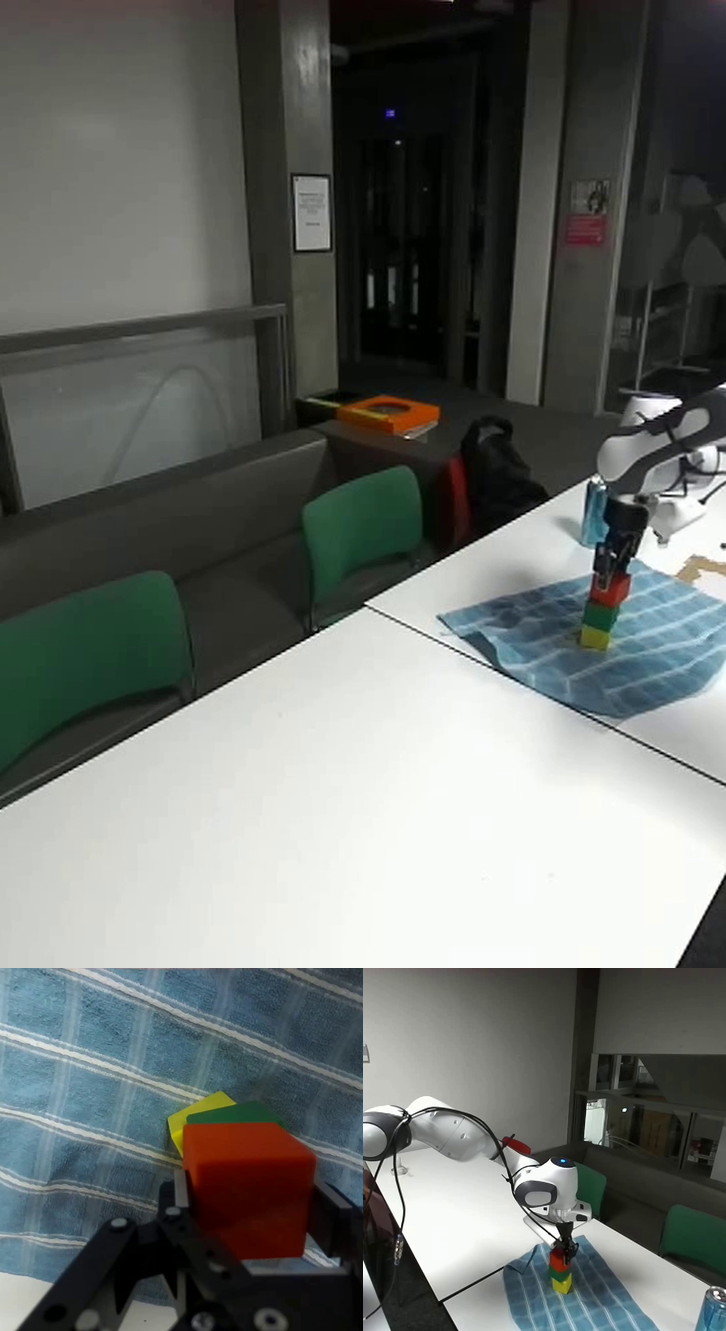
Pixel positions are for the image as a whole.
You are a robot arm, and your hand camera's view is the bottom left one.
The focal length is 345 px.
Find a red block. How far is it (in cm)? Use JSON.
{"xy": [253, 1195], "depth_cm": 14.2}
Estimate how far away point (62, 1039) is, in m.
0.252
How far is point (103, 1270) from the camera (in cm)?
9.4
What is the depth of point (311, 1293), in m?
0.085
